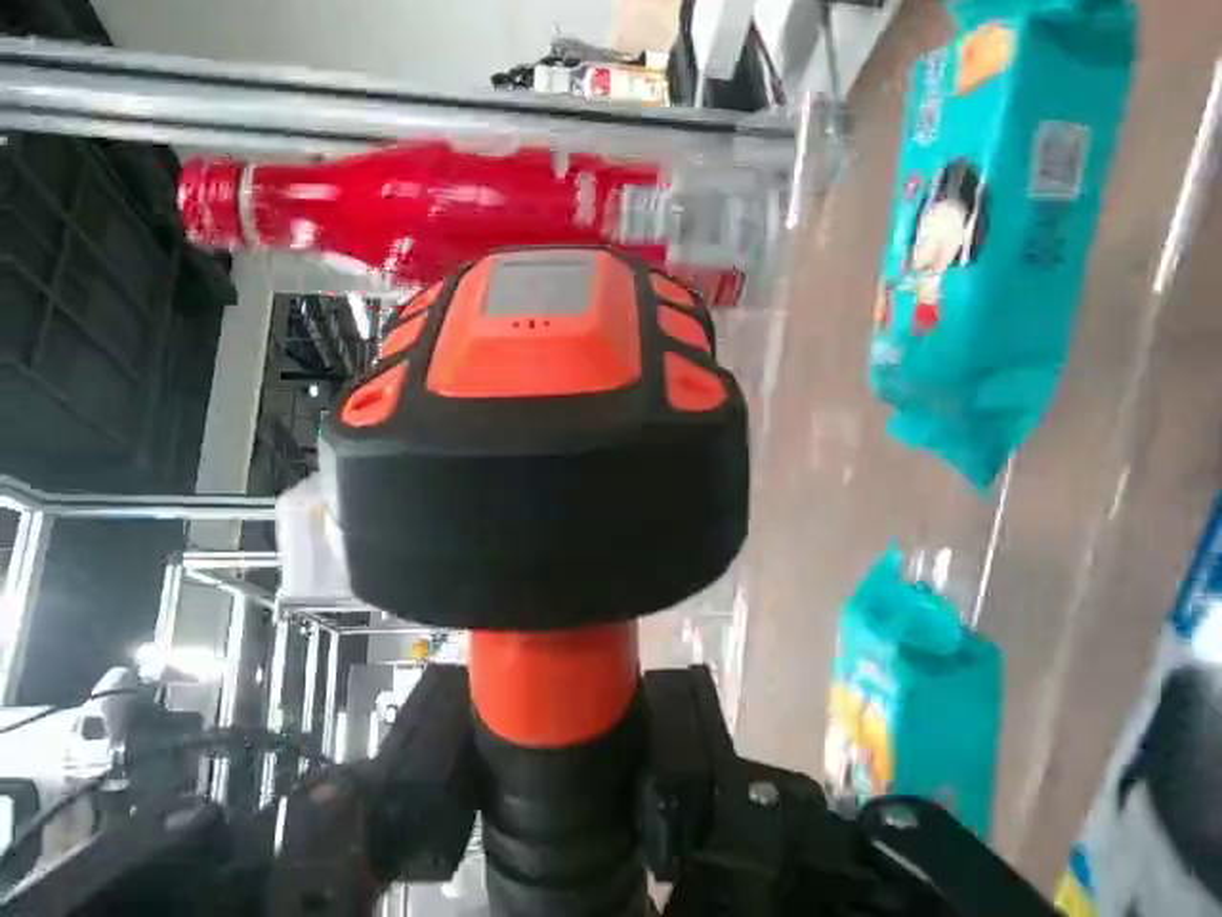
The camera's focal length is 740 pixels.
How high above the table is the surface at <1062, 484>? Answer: 66mm.
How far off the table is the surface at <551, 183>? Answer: 227mm.
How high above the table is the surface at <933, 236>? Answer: 133mm.
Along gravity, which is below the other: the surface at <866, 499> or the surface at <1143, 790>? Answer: The surface at <866, 499>.
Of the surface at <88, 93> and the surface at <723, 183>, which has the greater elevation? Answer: The surface at <88, 93>.
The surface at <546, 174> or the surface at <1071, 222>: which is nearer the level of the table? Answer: The surface at <1071, 222>.
